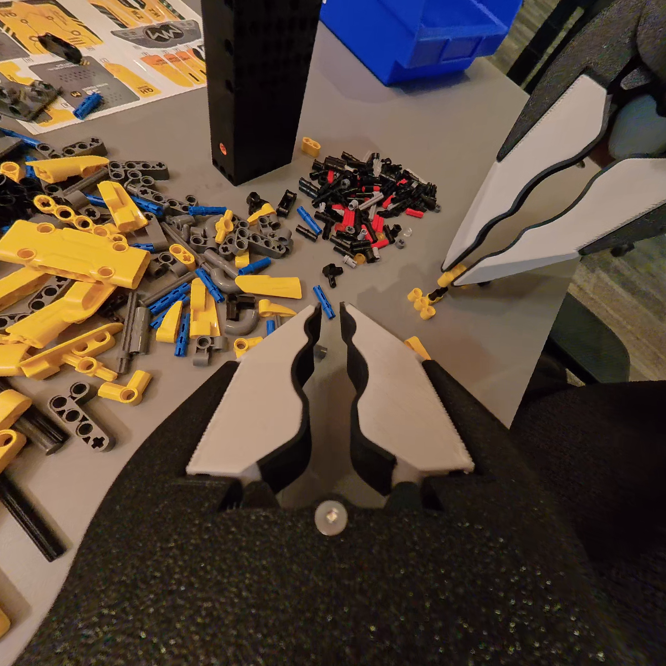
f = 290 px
Tell me the distance from the viewpoint to the tall black block located at 257,85. Report lengths in m. Roughly is fine.
~0.16m

Tell me how much more distant the yellow assembly located at 422,302 is than the spot at pixel 524,140. Report lengths in m. Roughly is fine.
~0.07m

the depth at the blue bin located at 417,29? Report lengths in m. Roughly is fine.
~0.27m

What's the camera's distance to the sticker sheet located at 83,48? Report lengths in m. Roughly is fine.
~0.21m

the spot at pixel 37,487 vs the spot at pixel 81,82, which is further away
the spot at pixel 81,82

